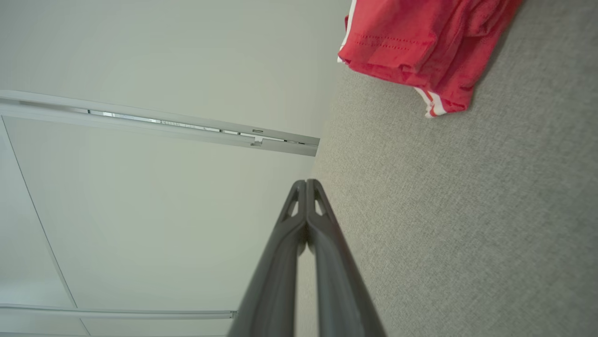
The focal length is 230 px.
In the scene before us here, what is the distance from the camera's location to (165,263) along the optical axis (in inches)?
39.98

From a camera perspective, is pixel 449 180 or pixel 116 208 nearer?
pixel 449 180

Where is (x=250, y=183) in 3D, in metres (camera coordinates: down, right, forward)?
(0.060, -0.180, 0.874)

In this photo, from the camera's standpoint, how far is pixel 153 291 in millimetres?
1106

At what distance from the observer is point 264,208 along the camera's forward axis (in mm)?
940

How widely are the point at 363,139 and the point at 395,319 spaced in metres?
0.190

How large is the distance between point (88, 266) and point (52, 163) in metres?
0.520

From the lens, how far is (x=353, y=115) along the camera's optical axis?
0.325 m

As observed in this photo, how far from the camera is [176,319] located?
3.633ft

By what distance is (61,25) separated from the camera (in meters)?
0.568

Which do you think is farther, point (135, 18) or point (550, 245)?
point (135, 18)

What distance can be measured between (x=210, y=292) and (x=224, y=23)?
1.183m

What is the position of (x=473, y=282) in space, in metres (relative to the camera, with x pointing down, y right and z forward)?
(0.074, 0.112, 0.143)

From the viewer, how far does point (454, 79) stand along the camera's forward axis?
0.499ft

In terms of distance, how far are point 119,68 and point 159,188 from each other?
16.11 inches

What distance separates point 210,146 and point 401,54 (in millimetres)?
734

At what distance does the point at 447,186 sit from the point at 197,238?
3.325ft

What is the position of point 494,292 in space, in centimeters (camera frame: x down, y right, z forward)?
(7.5, 11.7, 13.2)

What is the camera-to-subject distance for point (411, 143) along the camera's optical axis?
20.4 centimetres

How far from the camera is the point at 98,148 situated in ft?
2.401

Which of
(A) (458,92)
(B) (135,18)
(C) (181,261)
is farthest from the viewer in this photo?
(C) (181,261)

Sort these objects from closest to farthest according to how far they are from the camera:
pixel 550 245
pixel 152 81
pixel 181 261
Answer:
pixel 550 245, pixel 152 81, pixel 181 261

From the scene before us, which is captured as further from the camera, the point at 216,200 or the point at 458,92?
the point at 216,200
